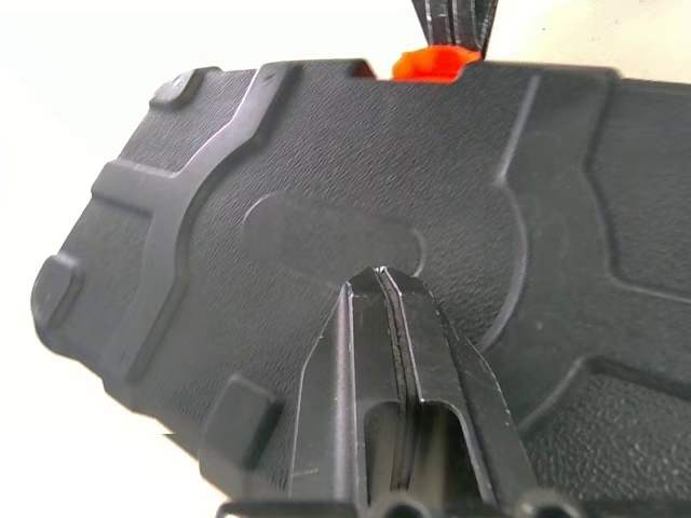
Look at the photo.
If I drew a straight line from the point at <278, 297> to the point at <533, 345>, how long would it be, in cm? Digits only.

6.6

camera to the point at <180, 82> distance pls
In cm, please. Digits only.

16.9

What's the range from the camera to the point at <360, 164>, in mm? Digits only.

129

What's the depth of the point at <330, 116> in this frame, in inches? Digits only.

5.4

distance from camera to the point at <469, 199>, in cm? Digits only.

11.2

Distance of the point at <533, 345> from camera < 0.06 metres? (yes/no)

No.

